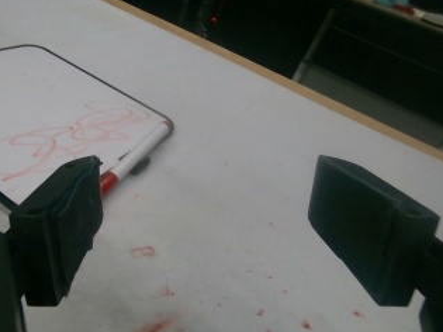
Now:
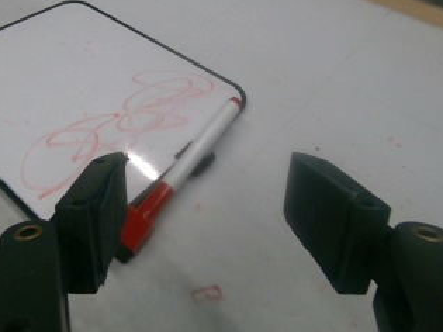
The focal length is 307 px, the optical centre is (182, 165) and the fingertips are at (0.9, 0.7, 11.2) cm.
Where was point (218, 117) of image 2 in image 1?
[152, 135]
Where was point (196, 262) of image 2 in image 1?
[135, 231]
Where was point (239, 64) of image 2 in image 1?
[169, 104]
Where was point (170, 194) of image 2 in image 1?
[115, 183]
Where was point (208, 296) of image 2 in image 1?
[144, 253]
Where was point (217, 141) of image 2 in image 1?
[150, 151]
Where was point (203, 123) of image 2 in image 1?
[140, 138]
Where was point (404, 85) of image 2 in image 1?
[286, 129]
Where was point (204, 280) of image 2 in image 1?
[141, 243]
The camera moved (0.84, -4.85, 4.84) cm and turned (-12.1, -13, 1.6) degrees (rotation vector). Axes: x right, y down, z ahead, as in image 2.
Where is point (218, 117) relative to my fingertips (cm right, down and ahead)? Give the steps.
Same point in image 1: (152, 135)
Lens distortion: small
Corrected for the turn = (152, 135) rotated by (12.1, 13, -1.6) degrees = (221, 67)
Shift in y = 67 - 117 = -50 px
Pixels from centre = 67 - 165 = -98 px
Depth = (focal length * move down - pixels from centre * move ahead) / shift = (307 * (-4.85) - (-98) * 4.84) / (-50) = (-1488.95 - (-474.32)) / (-50) = -1014.63 / (-50) = 20.3 cm
Right of the camera = (x - centre x) * depth / focal length = (218 - 182) * 20.3 / 307 = 2.4 cm
Down from the camera = (y - centre y) * depth / focal length = (117 - 165) * 20.3 / 307 = -3.2 cm
Offset = (right, down, depth) - fingertips = (2.4, -3.2, 20.3) - (0.9, 0.7, 11.2) = (1.5, -3.9, 9.1) cm
Between the fingers? no
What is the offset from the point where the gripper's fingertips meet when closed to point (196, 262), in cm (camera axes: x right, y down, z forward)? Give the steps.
Same point in image 1: (135, 231)
Lens distortion: small
Corrected for the turn = (135, 231) rotated by (12.1, 13, -1.6) degrees = (206, 165)
Shift in y = 165 - 262 = -97 px
Pixels from centre = 165 - 165 = 0 px
Depth = (focal length * move down - pixels from centre * move ahead) / shift = (307 * (-4.85) - 0 * 4.84) / (-97) = (-1488.95 - 0) / (-97) = -1488.95 / (-97) = 15.3 cm
Right of the camera = (x - centre x) * depth / focal length = (196 - 182) * 15.3 / 307 = 0.7 cm
Down from the camera = (y - centre y) * depth / focal length = (262 - 165) * 15.3 / 307 = 4.8 cm
Offset = (right, down, depth) - fingertips = (0.7, 4.8, 15.3) - (0.9, 0.7, 11.2) = (-0.2, 4.1, 4.1) cm
Between the fingers? no
